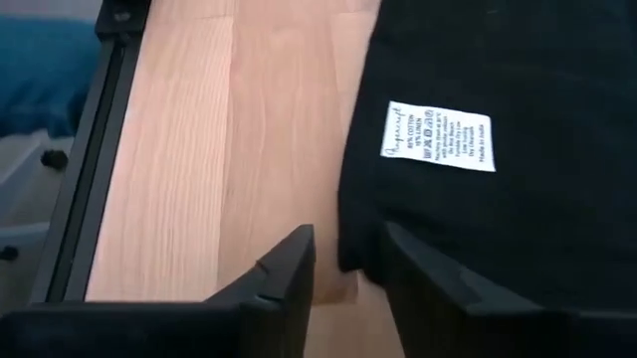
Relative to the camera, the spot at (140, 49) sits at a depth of 13.8 cm.
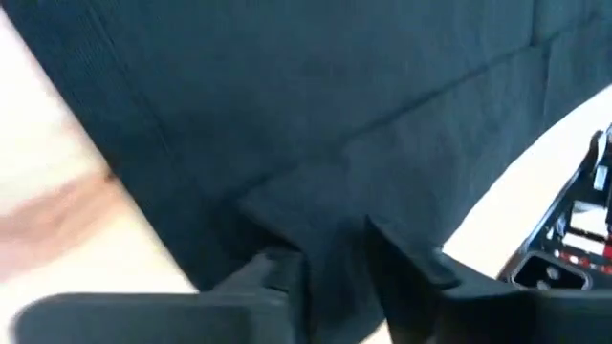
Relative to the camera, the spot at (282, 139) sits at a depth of 10.5 cm.
